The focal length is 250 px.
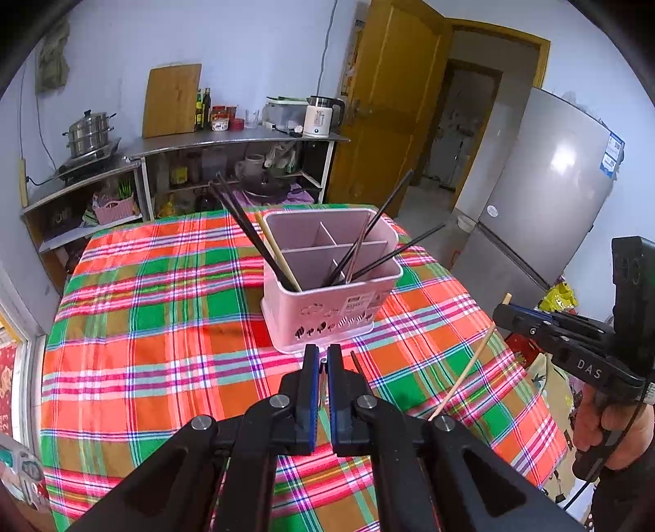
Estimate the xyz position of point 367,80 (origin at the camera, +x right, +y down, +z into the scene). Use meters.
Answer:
(0.262, -1.256, 1.134)

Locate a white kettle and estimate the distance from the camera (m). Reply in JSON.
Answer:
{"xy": [319, 114], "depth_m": 1.111}

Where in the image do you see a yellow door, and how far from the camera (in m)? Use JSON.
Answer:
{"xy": [389, 102], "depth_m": 1.318}

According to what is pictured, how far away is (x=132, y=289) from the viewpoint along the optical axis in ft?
1.01

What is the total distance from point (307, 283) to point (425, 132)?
2.06 metres

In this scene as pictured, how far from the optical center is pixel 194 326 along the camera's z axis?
0.963 feet

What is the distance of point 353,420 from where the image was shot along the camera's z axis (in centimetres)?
7.4

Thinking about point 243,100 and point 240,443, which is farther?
point 243,100

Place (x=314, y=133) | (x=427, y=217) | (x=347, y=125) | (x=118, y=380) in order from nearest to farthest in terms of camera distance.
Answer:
(x=118, y=380)
(x=314, y=133)
(x=347, y=125)
(x=427, y=217)

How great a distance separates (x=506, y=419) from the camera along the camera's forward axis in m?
0.26

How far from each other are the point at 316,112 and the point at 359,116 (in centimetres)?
36.8

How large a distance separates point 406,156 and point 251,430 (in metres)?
2.13

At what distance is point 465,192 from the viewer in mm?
2584

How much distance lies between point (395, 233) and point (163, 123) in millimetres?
1502

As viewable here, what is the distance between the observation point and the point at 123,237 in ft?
1.32

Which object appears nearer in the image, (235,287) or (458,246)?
(235,287)

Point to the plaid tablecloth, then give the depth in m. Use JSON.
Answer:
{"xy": [163, 327], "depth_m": 0.283}

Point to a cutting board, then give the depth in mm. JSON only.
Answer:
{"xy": [172, 100], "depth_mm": 924}

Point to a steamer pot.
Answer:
[88,131]

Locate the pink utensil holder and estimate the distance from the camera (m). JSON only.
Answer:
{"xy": [327, 303], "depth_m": 0.263}

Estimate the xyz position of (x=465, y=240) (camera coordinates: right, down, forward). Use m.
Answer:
(1.464, -0.476, 2.305)

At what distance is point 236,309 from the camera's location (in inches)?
12.94

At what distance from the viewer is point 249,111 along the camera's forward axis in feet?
4.13
